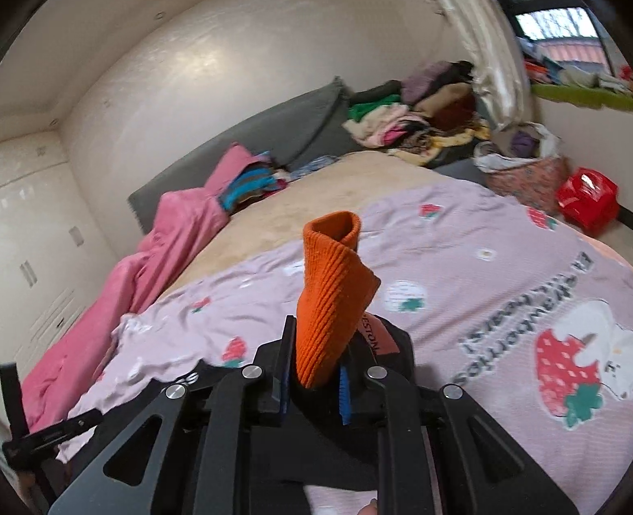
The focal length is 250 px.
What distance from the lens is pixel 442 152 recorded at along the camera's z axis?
125.9cm

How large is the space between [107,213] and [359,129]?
270.6cm

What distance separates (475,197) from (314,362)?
1.680 feet

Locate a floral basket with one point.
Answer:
(528, 178)

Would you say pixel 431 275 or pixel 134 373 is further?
pixel 134 373

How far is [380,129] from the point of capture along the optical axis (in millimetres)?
1333

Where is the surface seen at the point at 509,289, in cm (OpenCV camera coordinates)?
(23.7, 3.8, 23.7)

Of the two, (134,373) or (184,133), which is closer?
(134,373)

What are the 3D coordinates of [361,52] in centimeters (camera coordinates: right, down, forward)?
(40.0, -180.8, 162.6)

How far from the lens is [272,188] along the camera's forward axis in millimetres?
1574

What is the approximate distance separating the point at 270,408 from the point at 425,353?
228mm

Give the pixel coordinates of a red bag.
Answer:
(587, 198)

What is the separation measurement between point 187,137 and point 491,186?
2.360m

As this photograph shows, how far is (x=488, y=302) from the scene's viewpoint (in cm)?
24.1

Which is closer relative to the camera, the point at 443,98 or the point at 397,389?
the point at 397,389

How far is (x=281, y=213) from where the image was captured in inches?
41.80

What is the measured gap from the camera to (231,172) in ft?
5.179

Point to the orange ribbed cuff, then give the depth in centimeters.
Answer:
(332, 288), 7.4 centimeters

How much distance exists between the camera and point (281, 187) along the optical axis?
1.576 m

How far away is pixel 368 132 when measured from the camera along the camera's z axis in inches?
55.00
